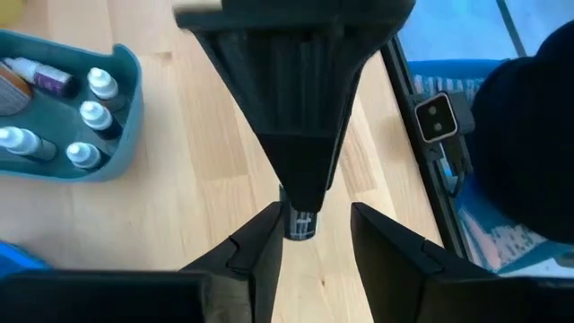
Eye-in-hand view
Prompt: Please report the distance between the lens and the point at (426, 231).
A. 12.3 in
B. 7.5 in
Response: A. 12.3 in

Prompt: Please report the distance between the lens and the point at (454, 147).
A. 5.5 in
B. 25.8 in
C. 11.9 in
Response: C. 11.9 in

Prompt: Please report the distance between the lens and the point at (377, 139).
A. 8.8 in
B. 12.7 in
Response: B. 12.7 in

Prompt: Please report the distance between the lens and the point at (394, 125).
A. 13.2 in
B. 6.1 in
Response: A. 13.2 in

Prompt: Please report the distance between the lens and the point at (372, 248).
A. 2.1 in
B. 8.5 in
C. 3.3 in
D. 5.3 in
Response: C. 3.3 in

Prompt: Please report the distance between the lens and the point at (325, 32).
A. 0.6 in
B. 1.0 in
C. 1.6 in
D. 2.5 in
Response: D. 2.5 in

